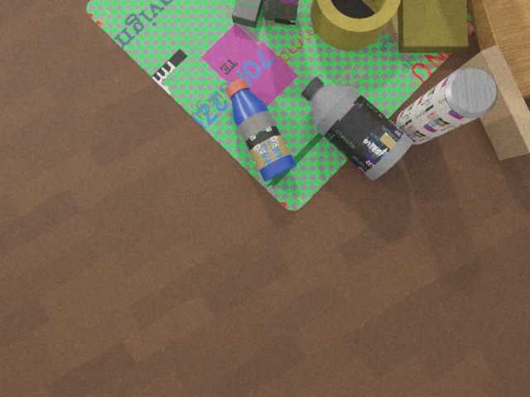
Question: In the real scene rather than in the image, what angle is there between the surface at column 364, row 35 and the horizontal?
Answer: 90 degrees

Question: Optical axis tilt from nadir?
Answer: 3 degrees

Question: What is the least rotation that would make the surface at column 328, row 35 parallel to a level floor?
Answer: 90 degrees

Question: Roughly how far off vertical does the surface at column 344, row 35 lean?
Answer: 0 degrees

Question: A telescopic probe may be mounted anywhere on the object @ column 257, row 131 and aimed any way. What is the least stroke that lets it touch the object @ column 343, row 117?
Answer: 4 cm

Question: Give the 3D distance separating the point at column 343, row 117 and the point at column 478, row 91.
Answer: 14 cm

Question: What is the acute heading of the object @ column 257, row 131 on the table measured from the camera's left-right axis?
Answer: 63 degrees

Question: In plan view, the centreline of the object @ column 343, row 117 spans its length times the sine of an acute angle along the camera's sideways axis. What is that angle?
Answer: 47 degrees

